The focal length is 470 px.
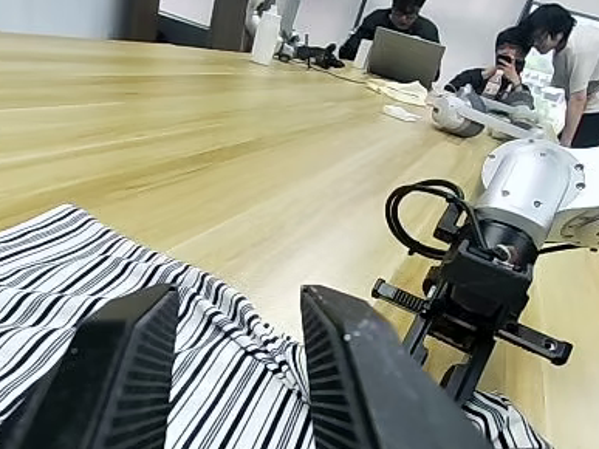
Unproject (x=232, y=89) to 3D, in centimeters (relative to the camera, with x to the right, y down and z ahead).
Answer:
(-15.6, -31.1, 110.9)

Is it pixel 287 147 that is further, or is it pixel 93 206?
pixel 287 147

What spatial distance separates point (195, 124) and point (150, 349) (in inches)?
27.91

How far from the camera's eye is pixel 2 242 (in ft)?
1.036

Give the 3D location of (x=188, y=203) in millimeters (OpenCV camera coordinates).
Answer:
(-114, -21, 472)

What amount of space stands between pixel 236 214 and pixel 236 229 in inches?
1.36

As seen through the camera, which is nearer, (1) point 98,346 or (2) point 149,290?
(1) point 98,346

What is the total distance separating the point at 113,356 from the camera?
6.4cm

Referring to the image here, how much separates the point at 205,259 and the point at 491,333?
0.220m

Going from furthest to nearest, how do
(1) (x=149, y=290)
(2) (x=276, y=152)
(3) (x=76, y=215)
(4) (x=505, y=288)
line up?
1. (2) (x=276, y=152)
2. (3) (x=76, y=215)
3. (4) (x=505, y=288)
4. (1) (x=149, y=290)

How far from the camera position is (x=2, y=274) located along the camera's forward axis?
0.285 m

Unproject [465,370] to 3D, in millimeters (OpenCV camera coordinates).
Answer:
(100, 90, 289)

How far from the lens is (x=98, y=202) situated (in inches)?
16.38

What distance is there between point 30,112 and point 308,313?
599mm

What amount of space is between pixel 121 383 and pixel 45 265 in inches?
11.36

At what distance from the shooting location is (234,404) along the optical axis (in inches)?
9.91

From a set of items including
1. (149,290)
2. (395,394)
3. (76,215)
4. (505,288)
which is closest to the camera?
(395,394)

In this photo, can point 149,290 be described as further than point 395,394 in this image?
Yes

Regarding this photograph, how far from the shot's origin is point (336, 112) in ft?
4.118

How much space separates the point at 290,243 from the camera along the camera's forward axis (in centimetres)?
46.3

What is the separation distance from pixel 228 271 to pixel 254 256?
0.139 feet

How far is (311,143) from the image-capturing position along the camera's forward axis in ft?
2.839

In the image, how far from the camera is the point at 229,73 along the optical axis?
1323 mm
